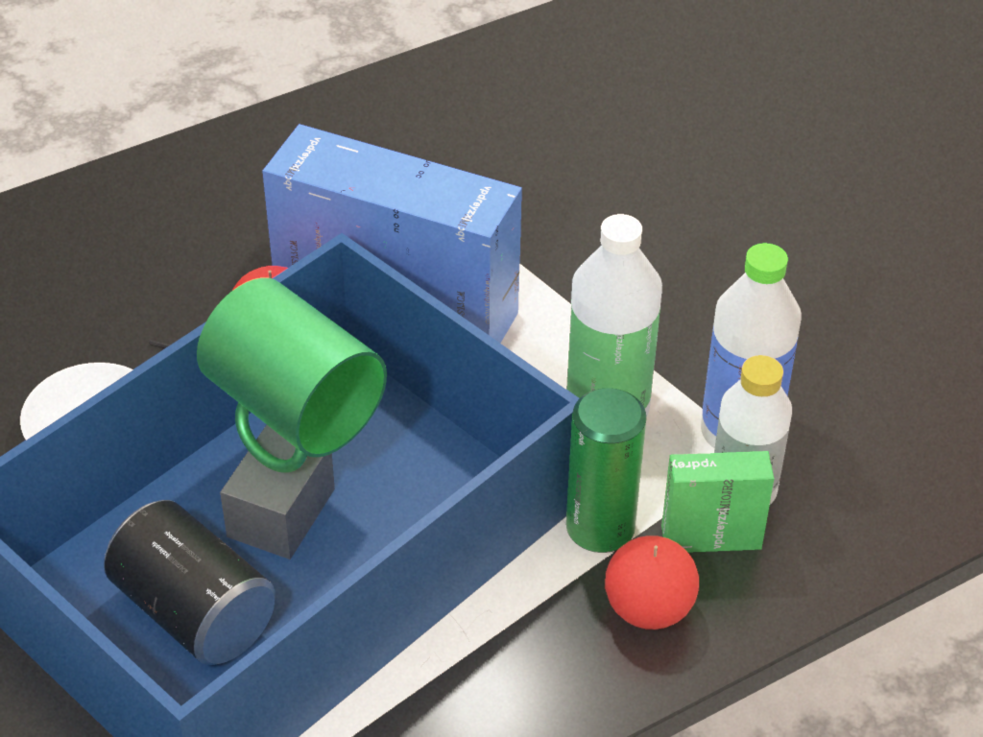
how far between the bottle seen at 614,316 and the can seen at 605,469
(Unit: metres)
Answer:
Best guess: 0.13 metres.
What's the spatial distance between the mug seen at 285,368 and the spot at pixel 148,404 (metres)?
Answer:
It's about 0.14 metres.
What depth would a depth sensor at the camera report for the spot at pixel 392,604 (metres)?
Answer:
I'd estimate 1.32 metres.
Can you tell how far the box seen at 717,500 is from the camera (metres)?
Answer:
It's 1.40 metres away.
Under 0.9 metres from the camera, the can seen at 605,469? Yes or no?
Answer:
No
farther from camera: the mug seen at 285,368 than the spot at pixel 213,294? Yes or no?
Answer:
No
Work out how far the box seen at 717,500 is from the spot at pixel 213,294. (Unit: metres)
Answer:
0.49 metres or so.
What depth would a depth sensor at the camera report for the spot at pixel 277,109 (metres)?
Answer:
Looks like 1.80 metres.
